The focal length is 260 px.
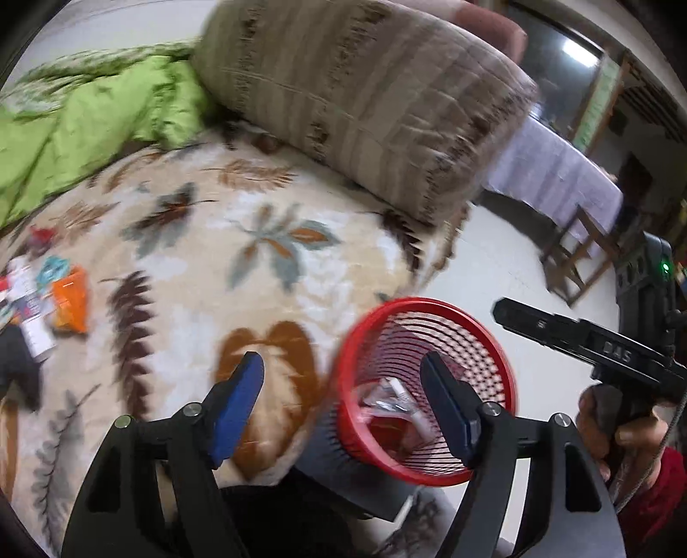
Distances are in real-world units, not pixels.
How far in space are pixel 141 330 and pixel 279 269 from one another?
167 millimetres

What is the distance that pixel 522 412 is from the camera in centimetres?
67.7

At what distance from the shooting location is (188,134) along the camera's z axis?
1.513ft

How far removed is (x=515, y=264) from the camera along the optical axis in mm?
1259

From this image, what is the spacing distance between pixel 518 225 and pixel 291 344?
202.3 centimetres

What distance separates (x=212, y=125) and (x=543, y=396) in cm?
142.5

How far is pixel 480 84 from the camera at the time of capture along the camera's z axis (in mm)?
241

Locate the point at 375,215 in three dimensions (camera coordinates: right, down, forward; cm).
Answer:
(5.3, -11.2, 40.5)

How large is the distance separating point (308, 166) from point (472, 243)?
1081 mm

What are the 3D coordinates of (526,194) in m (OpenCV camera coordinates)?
(1.223, -0.610, 1.366)

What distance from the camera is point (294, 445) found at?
216mm

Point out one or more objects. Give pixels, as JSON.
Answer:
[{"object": "white tube", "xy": [30, 309]}, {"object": "cloth-covered table", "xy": [558, 172]}, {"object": "wooden chair", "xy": [571, 258]}, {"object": "red mesh basket", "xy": [405, 345]}, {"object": "green quilt", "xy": [86, 116]}, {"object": "teal wrapper", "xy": [54, 268]}]

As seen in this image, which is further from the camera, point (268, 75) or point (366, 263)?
point (268, 75)

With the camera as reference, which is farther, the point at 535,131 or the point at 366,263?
the point at 535,131

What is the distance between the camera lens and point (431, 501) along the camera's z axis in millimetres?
283

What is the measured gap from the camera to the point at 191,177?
390mm

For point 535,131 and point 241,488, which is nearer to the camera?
point 241,488

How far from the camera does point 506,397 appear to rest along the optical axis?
0.245m
